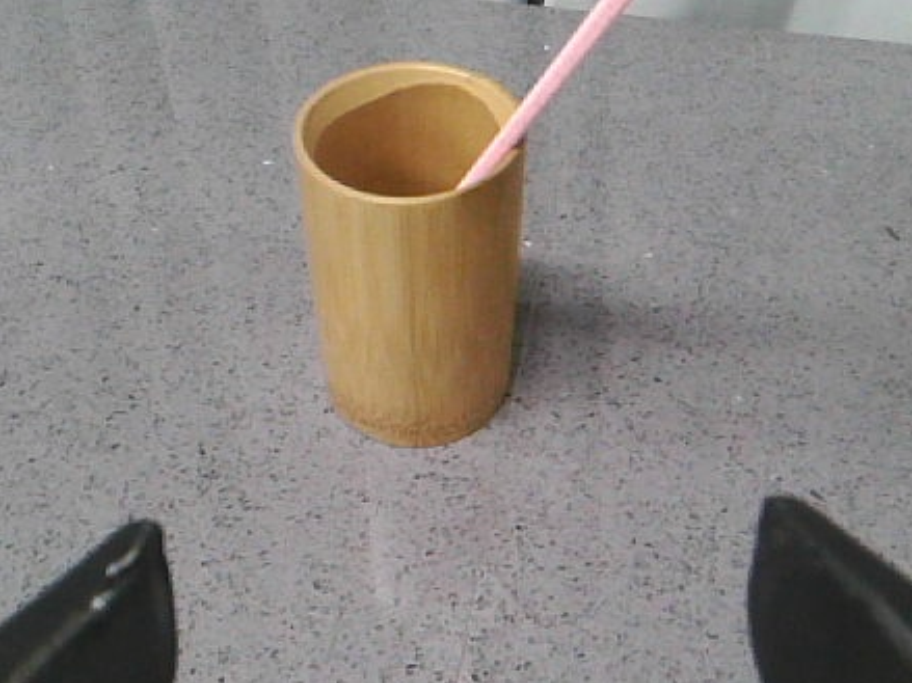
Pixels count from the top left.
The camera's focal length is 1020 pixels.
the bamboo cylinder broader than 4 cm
Yes
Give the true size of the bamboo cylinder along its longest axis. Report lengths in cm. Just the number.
14.8
